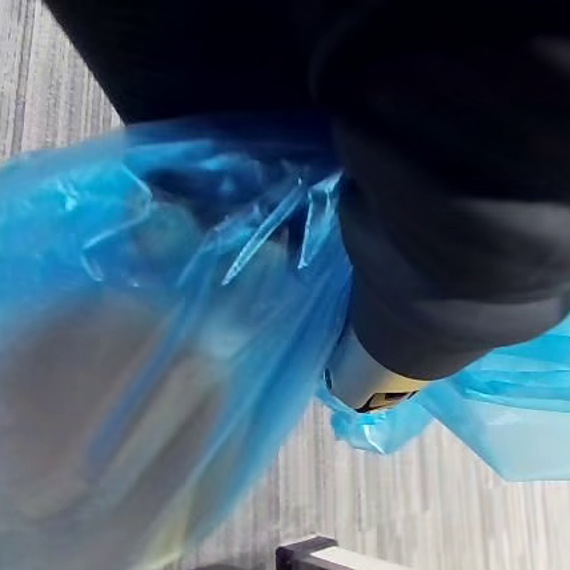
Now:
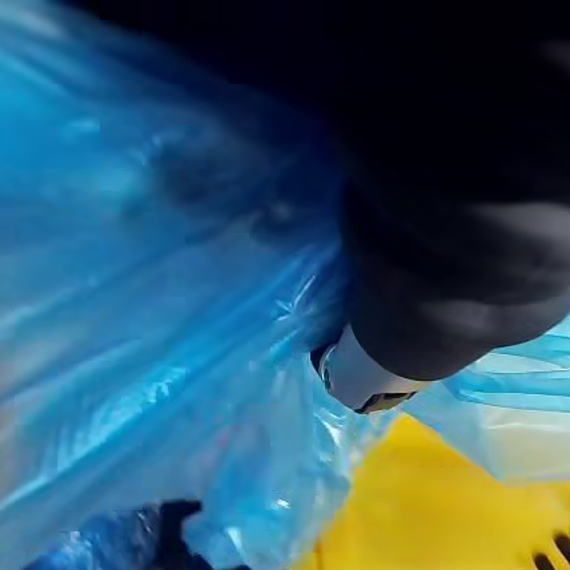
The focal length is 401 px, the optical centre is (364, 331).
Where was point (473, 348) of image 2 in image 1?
on the gripper
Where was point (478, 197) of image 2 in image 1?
on the gripper
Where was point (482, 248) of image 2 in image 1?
on the gripper
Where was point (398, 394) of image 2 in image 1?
on the gripper
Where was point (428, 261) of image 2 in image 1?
on the gripper
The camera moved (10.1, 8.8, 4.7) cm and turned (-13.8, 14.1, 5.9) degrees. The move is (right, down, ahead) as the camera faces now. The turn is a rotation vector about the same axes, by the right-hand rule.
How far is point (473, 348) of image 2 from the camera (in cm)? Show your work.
Same point in image 1: it moves with the camera, so can't triangulate
Depth by eye ~ 9.4 cm
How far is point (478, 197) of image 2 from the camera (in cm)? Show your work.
Same point in image 1: it moves with the camera, so can't triangulate
Depth by eye ~ 6.6 cm
